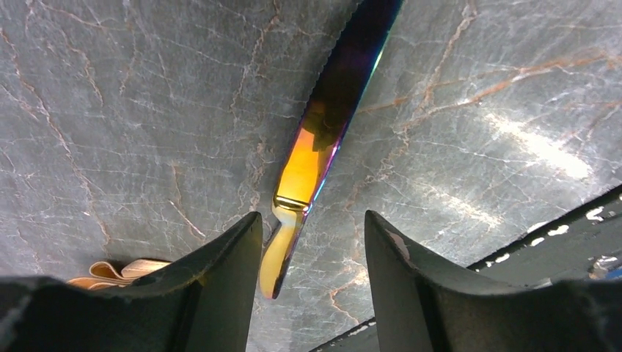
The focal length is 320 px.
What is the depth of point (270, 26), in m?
0.10
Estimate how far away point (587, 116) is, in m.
0.11
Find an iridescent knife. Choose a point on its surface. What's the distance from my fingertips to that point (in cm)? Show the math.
Where the fingertips would meet: pixel (311, 216), depth ≈ 14.9 cm
Iridescent knife: pixel (357, 51), depth ≈ 9.9 cm
Ahead = object depth − fingertip depth = 9.9 − 14.9 = -5.0 cm
Right of the fingertips ≈ 1.5 cm
Down from the fingertips ≈ -5.8 cm
Total distance = √(ahead² + right² + down²) = √((-5.0)² + 1.5² + (-5.8)²) = 7.8 cm
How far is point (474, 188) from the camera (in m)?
0.14
